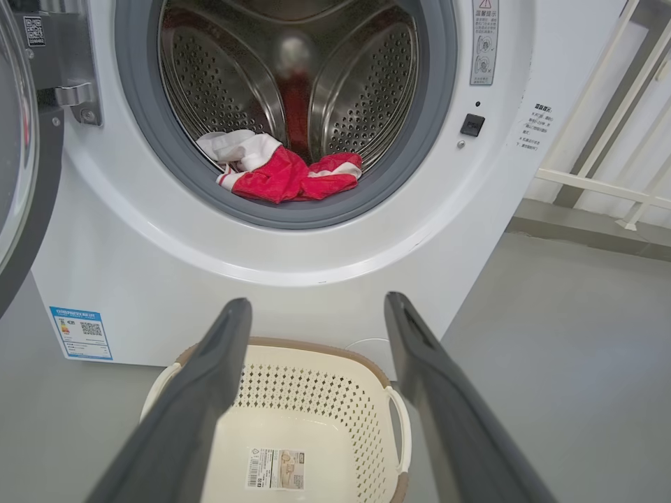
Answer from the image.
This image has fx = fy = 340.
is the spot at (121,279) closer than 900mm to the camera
Yes

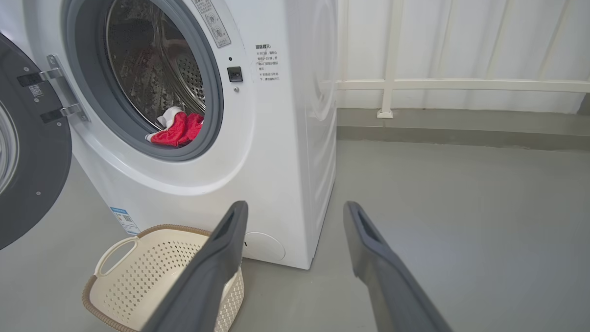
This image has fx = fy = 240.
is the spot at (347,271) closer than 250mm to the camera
No

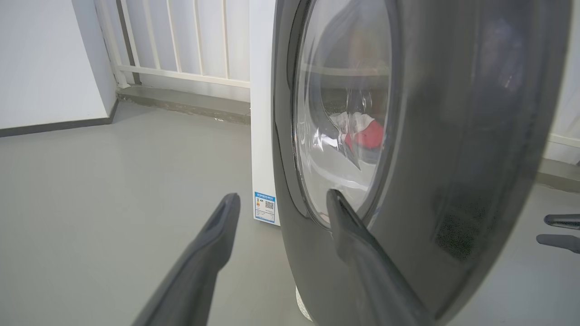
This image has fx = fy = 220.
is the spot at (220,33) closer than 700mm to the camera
No

